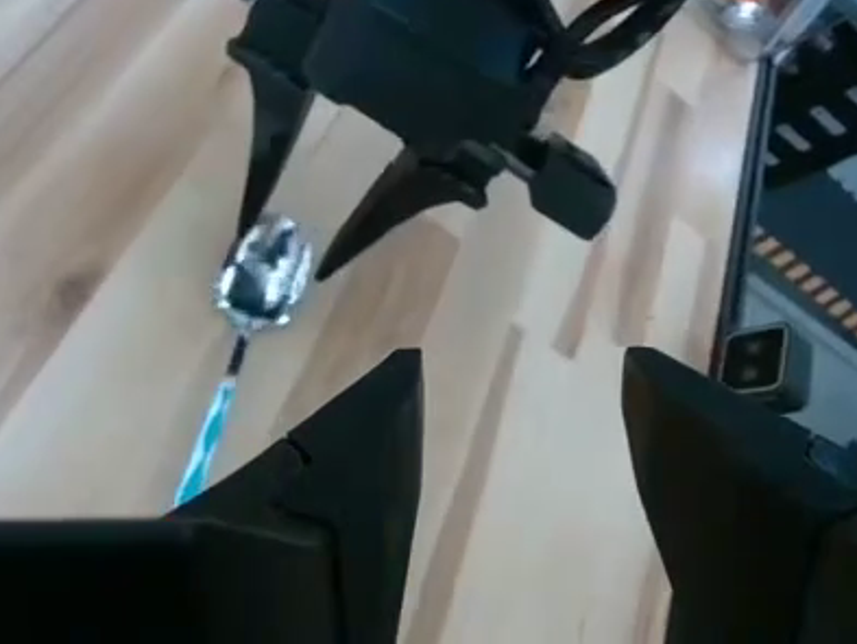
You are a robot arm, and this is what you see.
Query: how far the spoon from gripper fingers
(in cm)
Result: 22.3 cm
